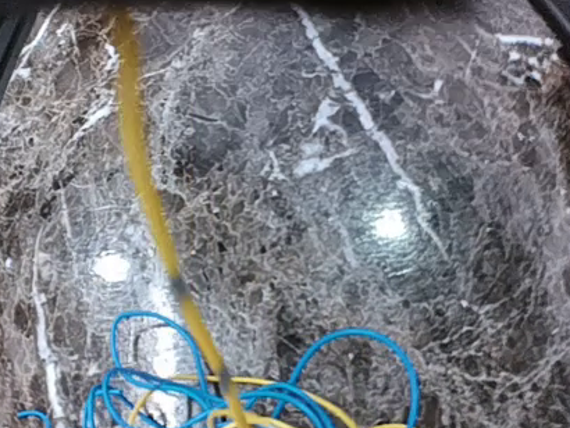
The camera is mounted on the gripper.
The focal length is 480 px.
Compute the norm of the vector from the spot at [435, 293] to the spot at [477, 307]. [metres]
0.017 metres
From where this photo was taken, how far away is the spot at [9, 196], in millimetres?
228 millimetres
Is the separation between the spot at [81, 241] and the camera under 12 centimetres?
no
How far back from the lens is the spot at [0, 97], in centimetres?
27.3 centimetres
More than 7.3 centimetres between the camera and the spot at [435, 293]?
yes
